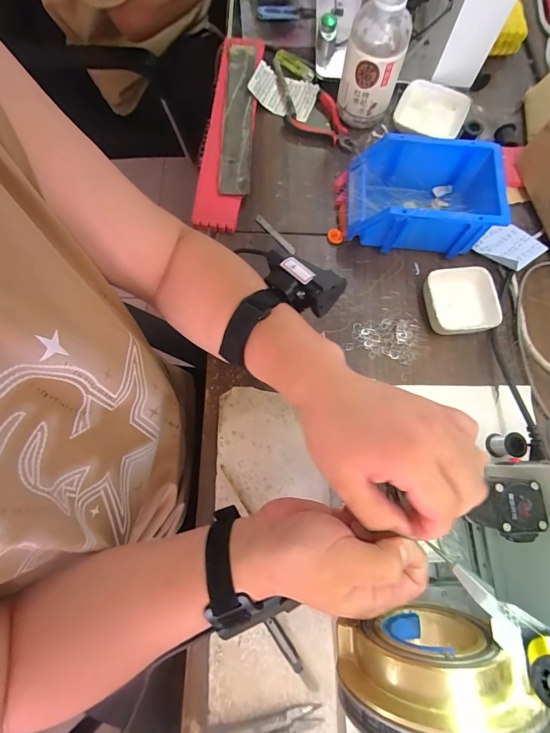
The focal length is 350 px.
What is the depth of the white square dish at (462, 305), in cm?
44.7
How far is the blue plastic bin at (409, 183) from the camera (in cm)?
46.7
